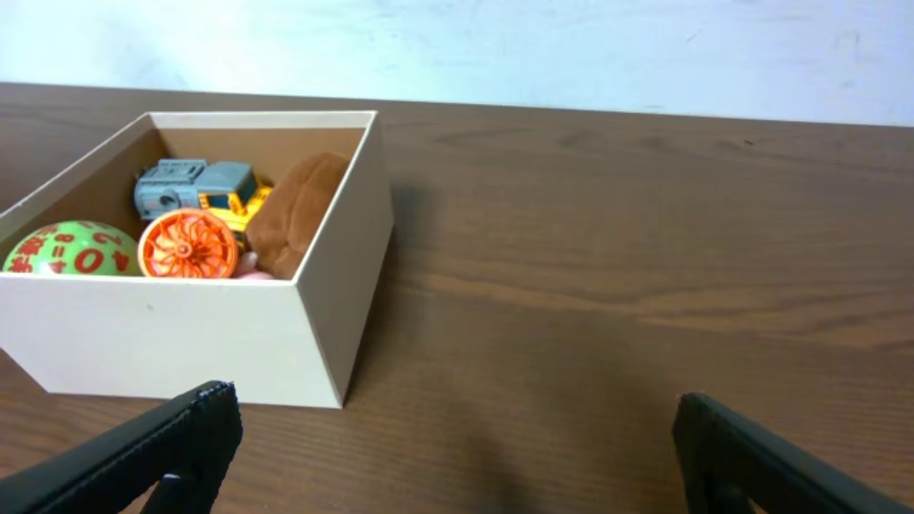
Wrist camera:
The green ball at (74,247) lies ahead of the gripper tips, along the gripper axis, by 14.6cm.
In this image, the green ball at (74,247) sits on the gripper's left.
